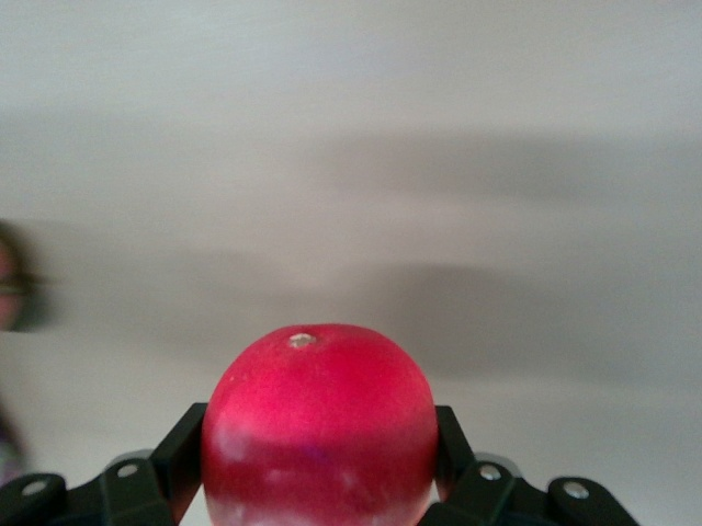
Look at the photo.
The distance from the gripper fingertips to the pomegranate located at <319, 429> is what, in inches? 2.1 inches
